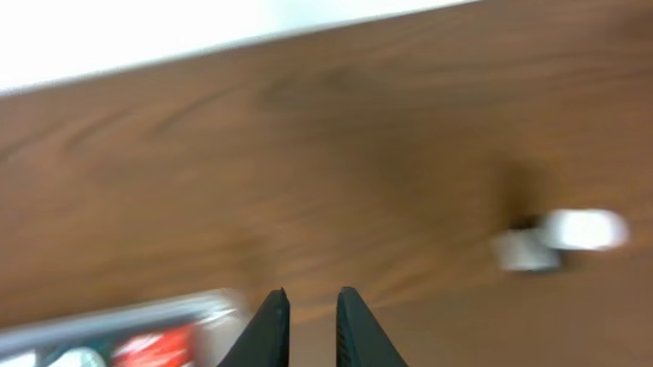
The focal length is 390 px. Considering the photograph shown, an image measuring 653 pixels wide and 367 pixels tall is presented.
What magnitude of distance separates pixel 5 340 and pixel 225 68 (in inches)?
14.65

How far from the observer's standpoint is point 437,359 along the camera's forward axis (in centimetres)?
37.4

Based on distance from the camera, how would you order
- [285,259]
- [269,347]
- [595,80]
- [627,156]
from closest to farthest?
[269,347], [285,259], [627,156], [595,80]

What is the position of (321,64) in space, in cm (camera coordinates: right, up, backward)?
(-0.7, 15.0, -48.5)

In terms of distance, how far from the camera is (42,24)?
0.393 metres

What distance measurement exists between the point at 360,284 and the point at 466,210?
139mm

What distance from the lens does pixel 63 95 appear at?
1.538ft

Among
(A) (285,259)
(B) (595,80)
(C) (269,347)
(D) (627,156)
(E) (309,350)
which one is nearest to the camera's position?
(C) (269,347)

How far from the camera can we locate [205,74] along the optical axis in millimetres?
479

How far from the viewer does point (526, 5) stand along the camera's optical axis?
0.517 m

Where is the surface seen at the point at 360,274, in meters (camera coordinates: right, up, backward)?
(0.035, -0.092, -0.400)

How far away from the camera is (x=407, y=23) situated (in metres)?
0.506

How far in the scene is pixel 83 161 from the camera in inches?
17.31

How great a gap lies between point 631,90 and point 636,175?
0.367 feet

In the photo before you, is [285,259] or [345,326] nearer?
[345,326]

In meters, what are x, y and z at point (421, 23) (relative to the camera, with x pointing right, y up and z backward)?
(0.124, 0.209, -0.506)

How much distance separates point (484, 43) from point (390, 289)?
331 mm

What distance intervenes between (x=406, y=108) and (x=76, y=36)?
0.384 metres

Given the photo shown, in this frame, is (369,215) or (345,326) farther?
(369,215)

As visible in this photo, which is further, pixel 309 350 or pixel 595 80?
pixel 595 80

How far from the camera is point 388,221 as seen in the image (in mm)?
419

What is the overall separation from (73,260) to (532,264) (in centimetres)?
46.0

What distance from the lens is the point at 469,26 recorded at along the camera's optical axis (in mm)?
505
